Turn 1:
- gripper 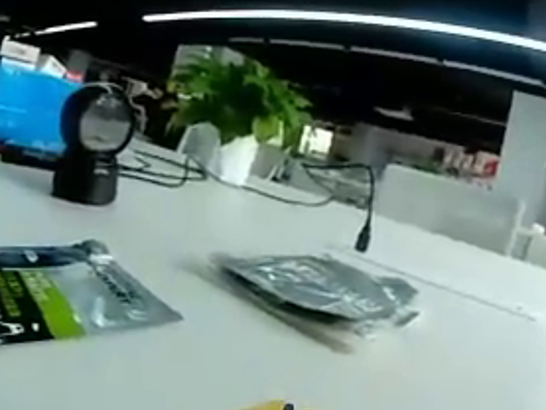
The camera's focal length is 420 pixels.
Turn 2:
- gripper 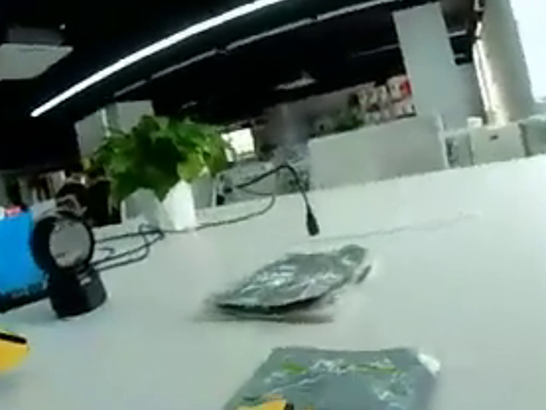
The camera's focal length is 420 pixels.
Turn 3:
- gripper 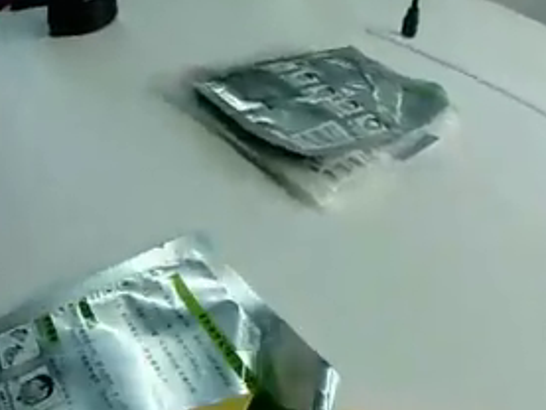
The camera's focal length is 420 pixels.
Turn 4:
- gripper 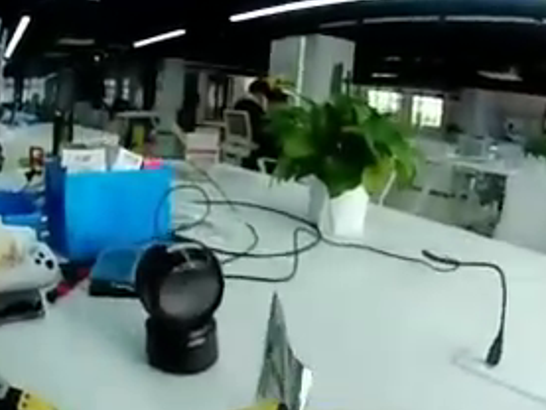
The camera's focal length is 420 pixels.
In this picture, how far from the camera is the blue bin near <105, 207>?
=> about 0.694 m
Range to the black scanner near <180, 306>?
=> about 0.402 m
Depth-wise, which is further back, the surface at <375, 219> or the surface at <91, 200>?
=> the surface at <375, 219>
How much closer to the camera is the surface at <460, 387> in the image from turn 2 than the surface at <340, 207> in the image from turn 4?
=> 0.733 m
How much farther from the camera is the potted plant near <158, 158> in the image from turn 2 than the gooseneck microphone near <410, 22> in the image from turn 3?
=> 0.593 m
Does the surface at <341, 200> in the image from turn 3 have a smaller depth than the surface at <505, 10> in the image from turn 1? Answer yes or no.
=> yes
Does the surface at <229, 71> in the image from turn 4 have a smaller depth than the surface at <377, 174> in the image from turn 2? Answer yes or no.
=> no
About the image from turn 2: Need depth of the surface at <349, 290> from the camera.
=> about 0.378 m
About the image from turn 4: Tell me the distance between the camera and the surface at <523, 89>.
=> about 4.405 m
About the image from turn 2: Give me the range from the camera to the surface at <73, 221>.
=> about 0.512 m
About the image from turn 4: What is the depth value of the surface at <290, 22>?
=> about 5.111 m
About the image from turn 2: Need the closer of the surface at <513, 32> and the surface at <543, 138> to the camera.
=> the surface at <543, 138>
